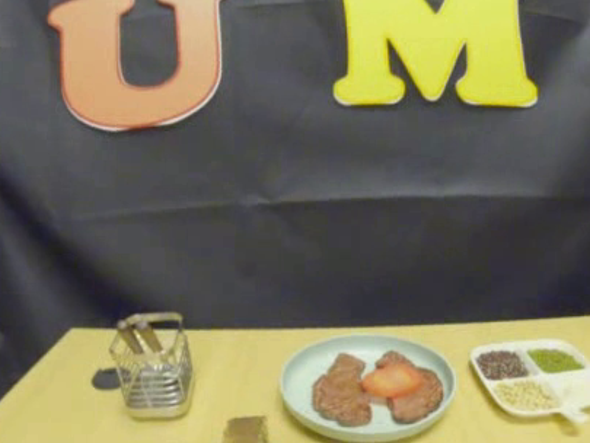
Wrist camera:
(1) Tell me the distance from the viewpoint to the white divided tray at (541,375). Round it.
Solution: 0.49 metres.
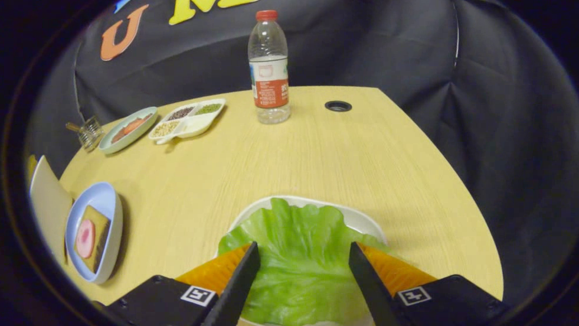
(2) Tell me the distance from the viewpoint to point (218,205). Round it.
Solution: 0.21 metres.
